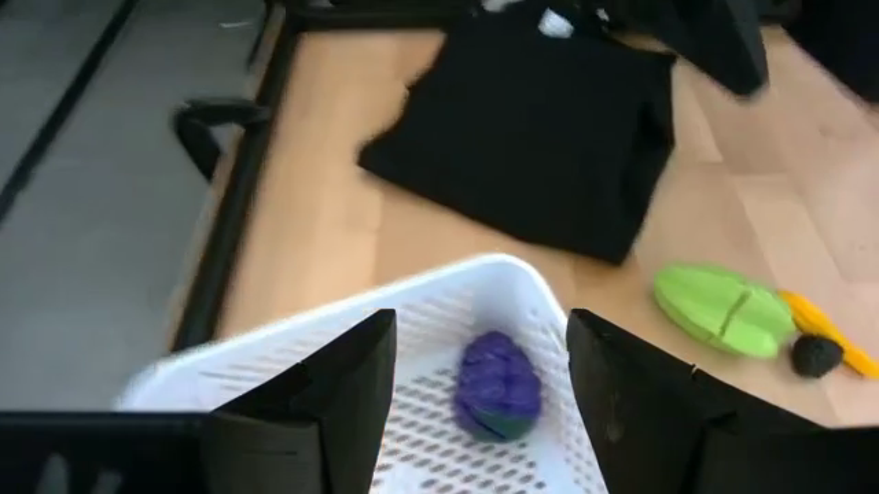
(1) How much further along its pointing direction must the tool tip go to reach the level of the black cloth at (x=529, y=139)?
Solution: 27.0cm
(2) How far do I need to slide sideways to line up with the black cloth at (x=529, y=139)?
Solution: 5.8cm right
